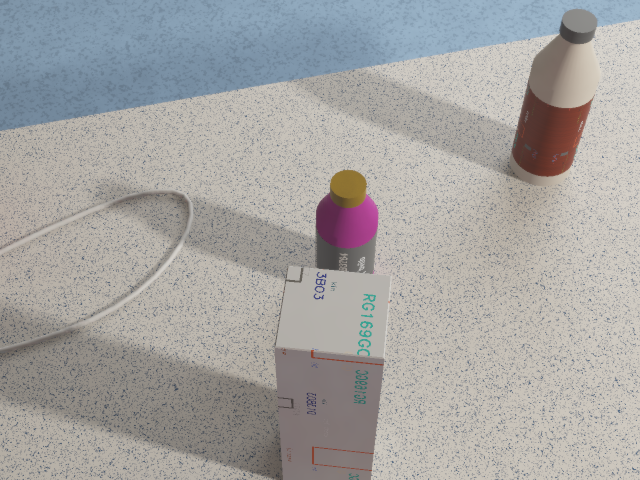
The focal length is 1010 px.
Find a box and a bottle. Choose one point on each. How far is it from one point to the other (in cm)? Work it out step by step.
Box: at (330, 371), depth ≈ 65.6 cm
Bottle: at (557, 102), depth ≈ 90.1 cm
Offset in the image plane ≈ 29.2 cm
Depth offset = 90.1 - 65.6 = 24.5 cm
Distance = sqrt(offset in the image plane^2 + depth offset^2) = sqrt(29.2^2 + 24.5^2) = 38.1 cm
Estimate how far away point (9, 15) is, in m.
2.168
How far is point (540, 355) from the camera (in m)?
0.885
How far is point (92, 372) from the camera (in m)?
0.874
